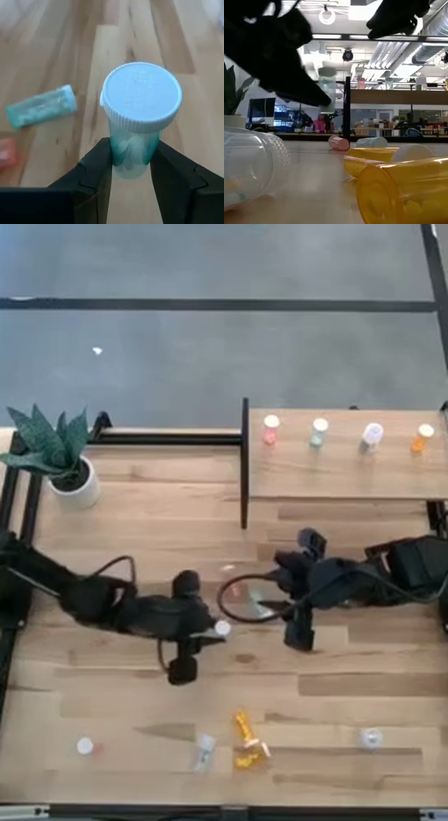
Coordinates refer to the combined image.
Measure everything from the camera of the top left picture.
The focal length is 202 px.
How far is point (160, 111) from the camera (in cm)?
6.1
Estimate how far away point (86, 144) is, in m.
0.186
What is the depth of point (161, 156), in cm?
8.5
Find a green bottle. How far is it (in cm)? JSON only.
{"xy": [40, 107], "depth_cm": 19.0}
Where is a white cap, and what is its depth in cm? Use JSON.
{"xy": [140, 98], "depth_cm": 6.3}
